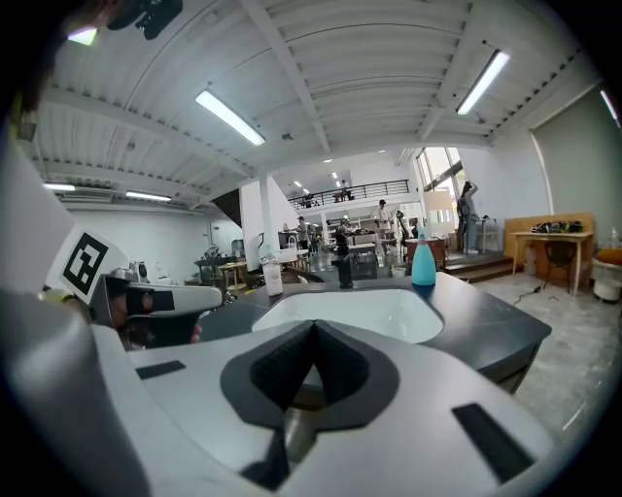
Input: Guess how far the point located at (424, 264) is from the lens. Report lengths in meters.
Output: ~0.42 metres
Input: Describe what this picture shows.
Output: A wide-angle view past a gripper shows a dark countertop with a white sink and bottles, inside a large white-walled workspace with people and tables in the background.
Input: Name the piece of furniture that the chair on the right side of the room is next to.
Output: A wooden table
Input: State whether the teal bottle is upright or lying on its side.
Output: The teal bottle is upright.
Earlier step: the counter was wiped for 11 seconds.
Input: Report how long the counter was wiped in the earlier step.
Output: The counter was wiped for 11 seconds.
